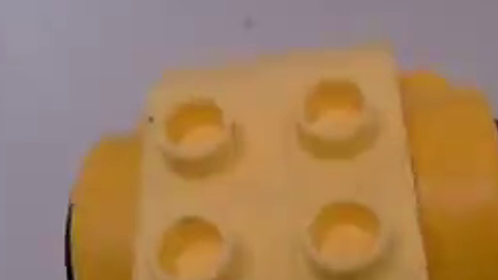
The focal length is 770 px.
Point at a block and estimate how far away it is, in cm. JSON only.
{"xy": [277, 226], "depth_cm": 8.4}
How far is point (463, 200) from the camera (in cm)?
9.1
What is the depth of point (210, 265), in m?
0.08
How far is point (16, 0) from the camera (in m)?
0.17
